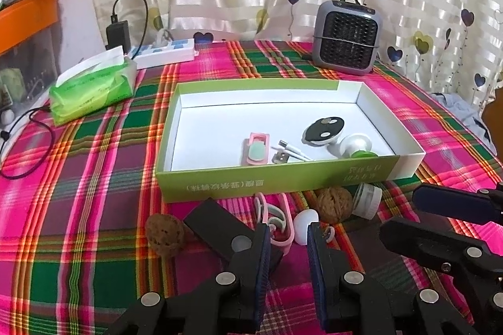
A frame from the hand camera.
When sorting by increasing size, is it an error if the grey heater comes earlier than the white cap at (365, 199)?
Yes
To give the grey heater more sideways clearance from the green tissue pack, which way should the grey heater be slid in the image, right or left?
Right
If the camera were level and pointing due north, would the white-green knob be toward the west or east?
East
Going sideways from the right border of the picture to the white cap at (365, 199), would the path cross the pink clip's horizontal position?
No
If the green tissue pack and the white cap at (365, 199) were accidentally swapped, on which side of the white cap at (365, 199) would the green tissue pack then be, right or left?
Right
If a robot asked for the rightmost of the pink clip and the power strip picked the pink clip, did it make a mistake?
No
